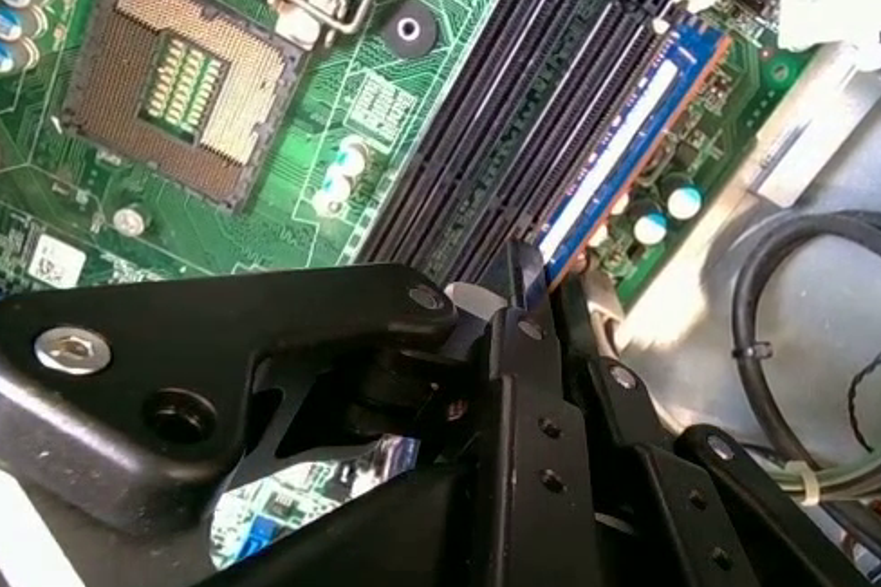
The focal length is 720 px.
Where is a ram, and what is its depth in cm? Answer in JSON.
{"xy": [621, 159], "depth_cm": 14.9}
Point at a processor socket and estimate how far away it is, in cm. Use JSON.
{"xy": [181, 78], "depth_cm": 15.7}
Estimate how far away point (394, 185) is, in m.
0.168
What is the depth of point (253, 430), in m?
0.089
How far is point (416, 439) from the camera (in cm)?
11.3
